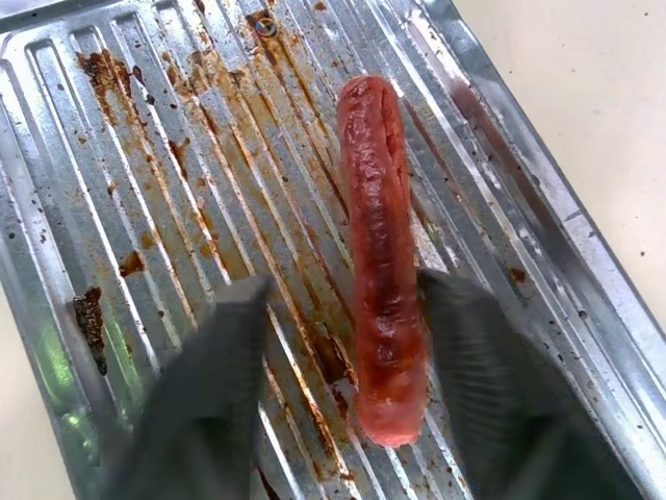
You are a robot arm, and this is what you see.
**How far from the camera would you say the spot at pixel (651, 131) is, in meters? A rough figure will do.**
0.13 meters

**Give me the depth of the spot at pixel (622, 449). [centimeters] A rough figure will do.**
11 centimeters

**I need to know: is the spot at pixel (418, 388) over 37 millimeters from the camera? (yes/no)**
Yes

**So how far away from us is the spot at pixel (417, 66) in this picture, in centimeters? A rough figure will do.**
13 centimeters

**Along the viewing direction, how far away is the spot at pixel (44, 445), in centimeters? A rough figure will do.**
10 centimeters

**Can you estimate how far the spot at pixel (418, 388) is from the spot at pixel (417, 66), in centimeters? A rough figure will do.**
10 centimeters

